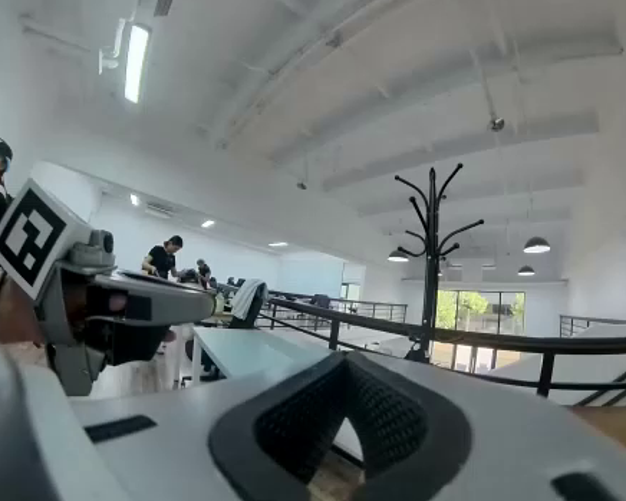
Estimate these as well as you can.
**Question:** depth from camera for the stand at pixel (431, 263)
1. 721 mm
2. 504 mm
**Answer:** 1.

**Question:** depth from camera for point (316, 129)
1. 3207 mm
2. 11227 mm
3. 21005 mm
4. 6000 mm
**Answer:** 1.

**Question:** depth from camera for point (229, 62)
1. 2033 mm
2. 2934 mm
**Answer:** 1.

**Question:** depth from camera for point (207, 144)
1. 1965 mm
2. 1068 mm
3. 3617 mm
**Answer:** 3.

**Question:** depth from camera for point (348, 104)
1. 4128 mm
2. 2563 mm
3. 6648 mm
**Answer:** 2.

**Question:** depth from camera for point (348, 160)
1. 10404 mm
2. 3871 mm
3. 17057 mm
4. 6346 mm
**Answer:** 2.

